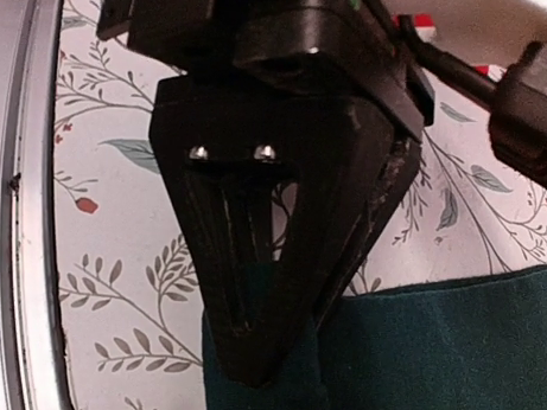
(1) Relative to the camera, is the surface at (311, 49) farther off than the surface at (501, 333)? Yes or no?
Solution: no
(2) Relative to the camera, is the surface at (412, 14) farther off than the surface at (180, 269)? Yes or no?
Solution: no
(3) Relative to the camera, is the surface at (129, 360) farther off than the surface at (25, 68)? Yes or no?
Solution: no
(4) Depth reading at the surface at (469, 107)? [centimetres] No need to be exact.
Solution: 23
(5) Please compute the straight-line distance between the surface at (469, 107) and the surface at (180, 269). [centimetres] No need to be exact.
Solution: 20
